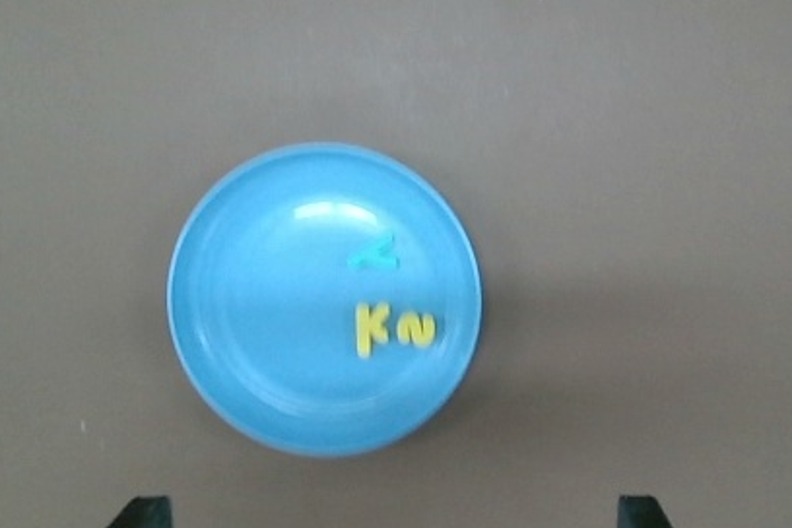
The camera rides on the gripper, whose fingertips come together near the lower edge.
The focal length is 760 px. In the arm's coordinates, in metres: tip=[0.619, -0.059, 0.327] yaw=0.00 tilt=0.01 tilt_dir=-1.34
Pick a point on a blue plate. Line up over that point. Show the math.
Blue plate: at (325, 288)
Going straight down, the gripper lands at: (427, 271)
Gap right in the image ~ -0.067 m
Gap up in the image ~ -0.010 m
Image right, in the arm's axes = (cos(yaw), sin(yaw)) = (cos(0.00), sin(0.00)) = (1.000, 0.000)
Image up, in the arm's axes = (-sin(yaw), cos(yaw)) = (0.000, 1.000)
Move = gap right * image right + gap up * image up = -0.067 * (1.000, 0.000) + (-0.010) * (0.000, 1.000) = (-0.067, -0.010) m
Goal = tip + move = (0.619, -0.059) + (-0.067, -0.010) = (0.552, -0.069) m
Distance to move = sqrt((-0.067)**2 + (-0.010)**2) = 0.068 m
Lined up before the move (within 0.02 m)? 0.068 >= 0.02, so no
